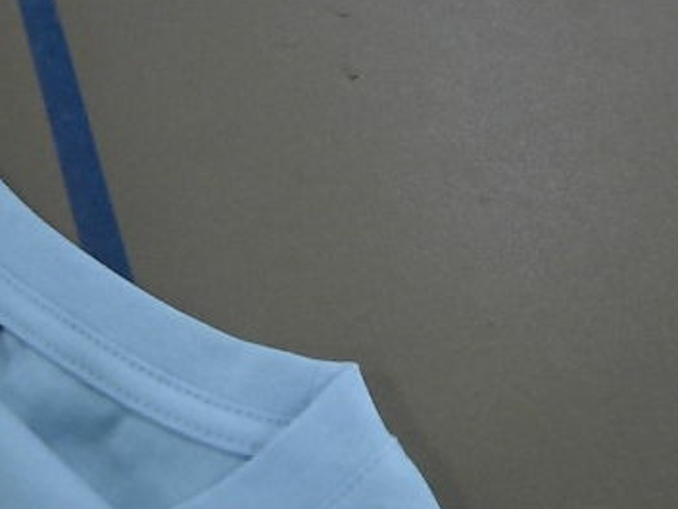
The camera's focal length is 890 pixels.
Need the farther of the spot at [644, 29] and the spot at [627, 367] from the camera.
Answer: the spot at [644, 29]
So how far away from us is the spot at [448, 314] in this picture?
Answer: 0.203 meters
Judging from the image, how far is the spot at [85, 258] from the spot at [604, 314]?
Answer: 0.125 meters
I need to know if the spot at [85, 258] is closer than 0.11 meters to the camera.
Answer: no
